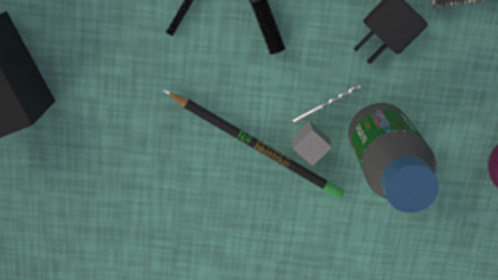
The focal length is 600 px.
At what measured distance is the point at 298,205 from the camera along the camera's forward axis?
0.446 metres

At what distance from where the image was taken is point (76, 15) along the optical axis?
0.392 metres

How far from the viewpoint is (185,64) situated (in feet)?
1.329

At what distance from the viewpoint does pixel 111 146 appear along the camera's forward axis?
0.427m

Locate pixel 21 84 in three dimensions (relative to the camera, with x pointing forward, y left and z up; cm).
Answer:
(37.4, 14.3, 3.5)

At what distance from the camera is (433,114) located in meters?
0.419

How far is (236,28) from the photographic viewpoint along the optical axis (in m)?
0.396

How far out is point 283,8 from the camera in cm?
39.1

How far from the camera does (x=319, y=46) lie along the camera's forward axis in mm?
401
